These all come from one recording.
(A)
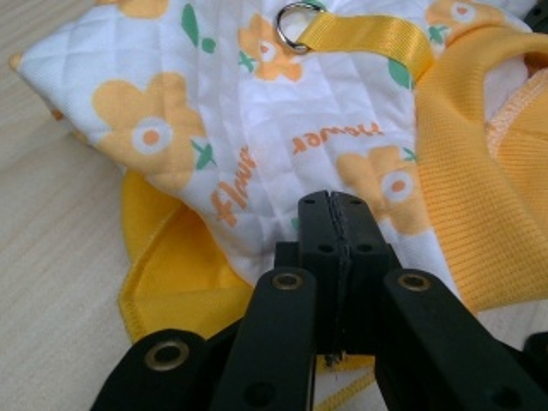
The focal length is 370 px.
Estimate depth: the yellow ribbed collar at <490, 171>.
9.4 cm.
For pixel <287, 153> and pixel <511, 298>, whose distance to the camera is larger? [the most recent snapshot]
Pixel <287, 153>.
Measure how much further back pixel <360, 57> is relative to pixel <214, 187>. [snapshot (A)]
4.2 cm.
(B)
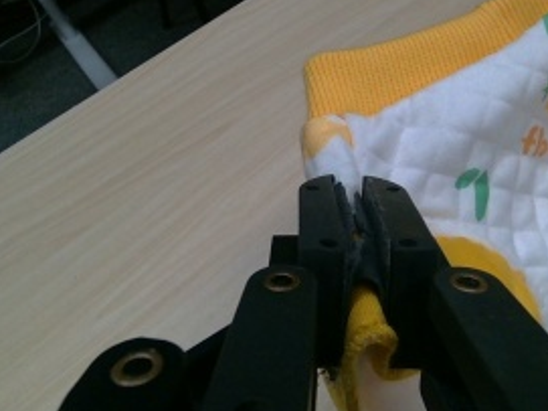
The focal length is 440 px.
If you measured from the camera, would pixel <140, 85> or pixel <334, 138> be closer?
Pixel <334, 138>.
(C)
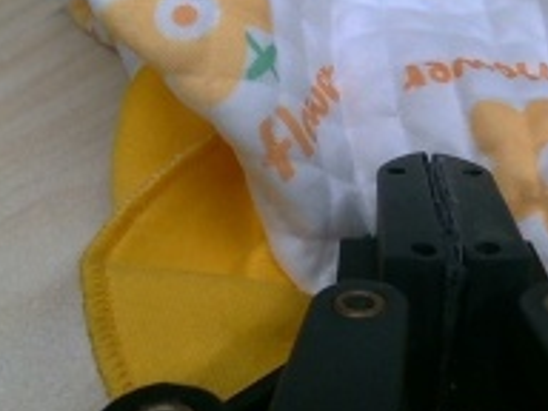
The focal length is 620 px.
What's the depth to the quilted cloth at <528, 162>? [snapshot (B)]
11.8 cm.
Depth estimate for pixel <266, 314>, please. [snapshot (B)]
6.4 cm.
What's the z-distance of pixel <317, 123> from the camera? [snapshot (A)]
12.3 cm.
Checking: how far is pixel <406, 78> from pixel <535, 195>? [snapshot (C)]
3.3 cm.
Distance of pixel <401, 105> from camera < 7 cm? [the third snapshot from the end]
No.
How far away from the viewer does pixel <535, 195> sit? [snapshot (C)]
9.2 cm.
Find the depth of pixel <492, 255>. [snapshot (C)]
7.6 cm.
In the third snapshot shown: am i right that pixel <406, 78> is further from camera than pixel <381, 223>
Yes.
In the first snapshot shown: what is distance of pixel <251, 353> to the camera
5.5 cm.
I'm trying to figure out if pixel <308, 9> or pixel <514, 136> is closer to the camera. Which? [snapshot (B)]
Pixel <514, 136>.
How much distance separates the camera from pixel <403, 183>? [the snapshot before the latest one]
10.7 cm.
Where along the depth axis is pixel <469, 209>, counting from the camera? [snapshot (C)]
8.4 cm.
